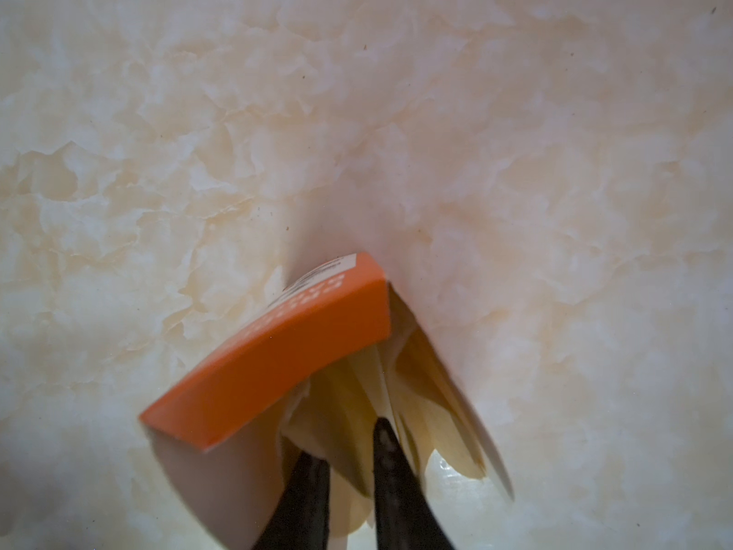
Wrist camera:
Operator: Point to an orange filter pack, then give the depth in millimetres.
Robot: column 274, row 356, 59 mm
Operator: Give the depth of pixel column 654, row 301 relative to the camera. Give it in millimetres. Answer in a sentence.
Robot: Measured from the camera, pixel column 654, row 301 is 169 mm away.
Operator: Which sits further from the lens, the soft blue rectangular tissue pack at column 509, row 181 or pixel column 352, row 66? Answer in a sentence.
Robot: The camera can't see the soft blue rectangular tissue pack from here.
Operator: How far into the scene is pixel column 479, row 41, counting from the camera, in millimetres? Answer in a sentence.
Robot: The camera sees pixel column 479, row 41 at a depth of 151 mm.
